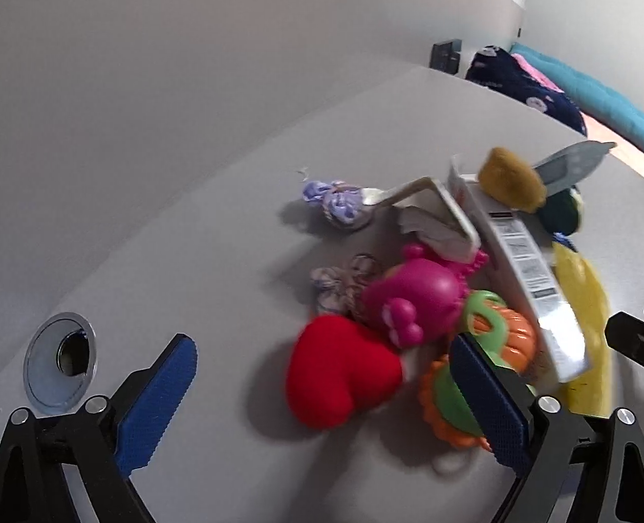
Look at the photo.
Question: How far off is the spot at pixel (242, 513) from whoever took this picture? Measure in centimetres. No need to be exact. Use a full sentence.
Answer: The z-distance from the camera to the spot at pixel (242, 513) is 10 centimetres.

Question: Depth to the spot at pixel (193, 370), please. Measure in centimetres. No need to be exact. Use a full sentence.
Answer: The depth of the spot at pixel (193, 370) is 10 centimetres.

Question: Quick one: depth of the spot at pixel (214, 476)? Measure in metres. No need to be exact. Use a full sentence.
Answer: In this image, the depth of the spot at pixel (214, 476) is roughly 0.11 metres.

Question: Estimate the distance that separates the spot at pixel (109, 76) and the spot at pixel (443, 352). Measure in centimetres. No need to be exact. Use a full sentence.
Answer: A straight line from the spot at pixel (109, 76) to the spot at pixel (443, 352) would be 23 centimetres long.

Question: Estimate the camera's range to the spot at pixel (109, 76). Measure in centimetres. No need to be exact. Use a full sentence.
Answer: The spot at pixel (109, 76) sits 12 centimetres from the camera.

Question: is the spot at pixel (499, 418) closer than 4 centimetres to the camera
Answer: No

